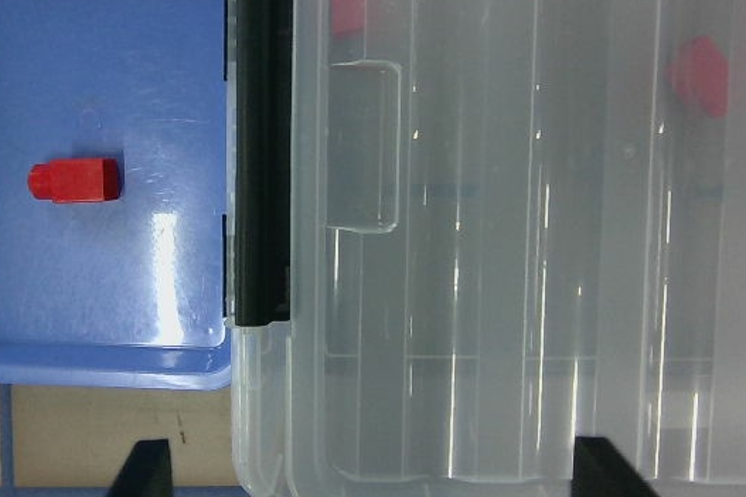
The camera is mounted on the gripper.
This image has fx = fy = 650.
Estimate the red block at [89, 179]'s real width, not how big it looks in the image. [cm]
3.0 cm
